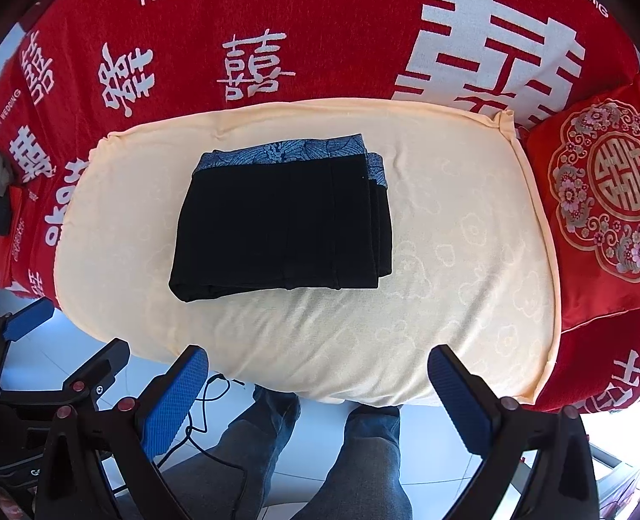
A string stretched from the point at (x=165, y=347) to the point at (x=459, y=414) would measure 0.477 metres.
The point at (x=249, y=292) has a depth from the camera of 0.356 metres.
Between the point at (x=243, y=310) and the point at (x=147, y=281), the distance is 0.212 metres.
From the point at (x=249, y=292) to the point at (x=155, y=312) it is 0.201 metres.
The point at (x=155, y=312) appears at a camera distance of 0.390 metres.
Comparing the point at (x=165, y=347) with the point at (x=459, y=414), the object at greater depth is the point at (x=165, y=347).
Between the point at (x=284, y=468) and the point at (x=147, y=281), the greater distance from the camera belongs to the point at (x=284, y=468).
